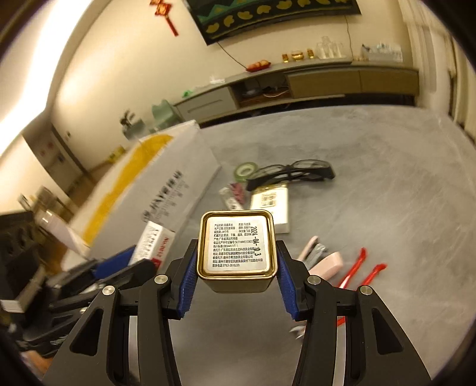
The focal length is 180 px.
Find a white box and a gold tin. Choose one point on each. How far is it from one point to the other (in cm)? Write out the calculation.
White box: at (156, 240), depth ≈ 13.8 cm
Gold tin: at (237, 259), depth ≈ 9.8 cm
Offset in the image plane ≈ 6.6 cm
Depth offset = 13.8 - 9.8 = 4.0 cm
Straight-line distance = sqrt(offset in the image plane^2 + depth offset^2) = sqrt(6.6^2 + 4.0^2) = 7.7 cm
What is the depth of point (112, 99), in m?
2.024
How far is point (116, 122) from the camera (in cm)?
237.5
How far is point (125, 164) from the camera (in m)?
0.407
